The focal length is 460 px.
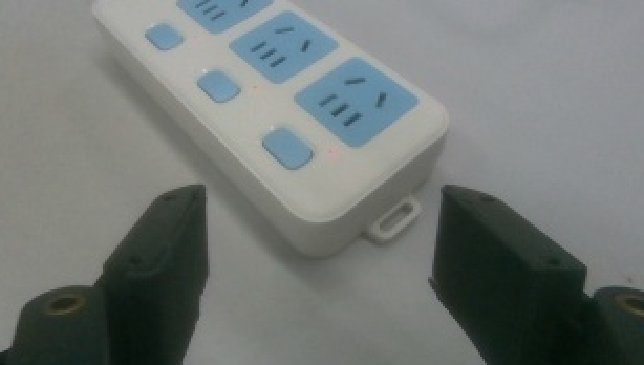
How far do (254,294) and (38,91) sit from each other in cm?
15.6

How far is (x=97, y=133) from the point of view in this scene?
20.1 centimetres

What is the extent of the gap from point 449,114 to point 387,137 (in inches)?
2.35

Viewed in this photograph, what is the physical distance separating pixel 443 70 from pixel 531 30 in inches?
2.17

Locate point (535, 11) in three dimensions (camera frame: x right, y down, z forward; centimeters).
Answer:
(11.1, -8.9, 24.8)

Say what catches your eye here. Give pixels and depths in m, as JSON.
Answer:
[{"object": "power strip", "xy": [269, 82], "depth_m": 0.177}]

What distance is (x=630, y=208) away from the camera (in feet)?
0.596

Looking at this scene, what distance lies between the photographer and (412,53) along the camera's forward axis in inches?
9.09

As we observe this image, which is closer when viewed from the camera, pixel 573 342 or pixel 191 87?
pixel 573 342

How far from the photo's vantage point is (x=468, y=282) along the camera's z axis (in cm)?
8.8

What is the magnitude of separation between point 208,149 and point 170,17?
68 mm

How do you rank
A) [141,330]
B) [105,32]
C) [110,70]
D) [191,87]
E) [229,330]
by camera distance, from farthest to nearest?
[110,70], [105,32], [191,87], [229,330], [141,330]

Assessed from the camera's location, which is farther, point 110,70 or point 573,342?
point 110,70

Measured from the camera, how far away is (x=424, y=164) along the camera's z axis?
170 millimetres

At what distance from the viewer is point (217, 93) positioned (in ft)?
0.572

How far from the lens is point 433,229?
0.575 feet

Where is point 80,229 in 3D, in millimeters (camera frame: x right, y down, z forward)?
(-96, 19, 174)

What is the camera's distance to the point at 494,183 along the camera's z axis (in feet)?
0.616
